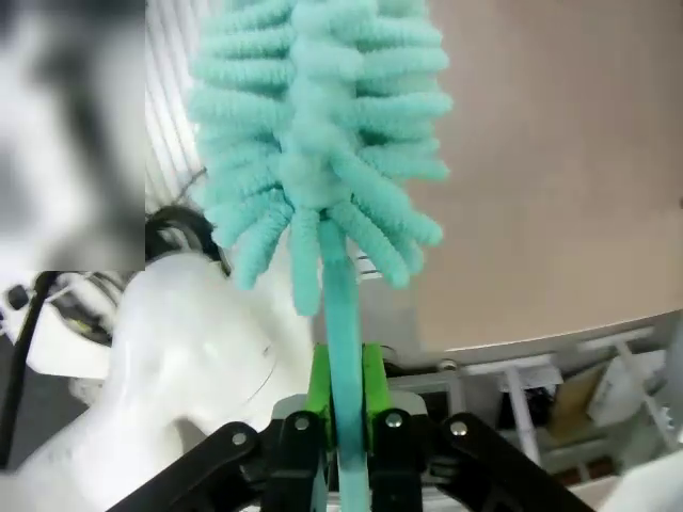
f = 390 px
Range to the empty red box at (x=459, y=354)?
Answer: I'd need a view that shows the empty red box, and this one doesn't.
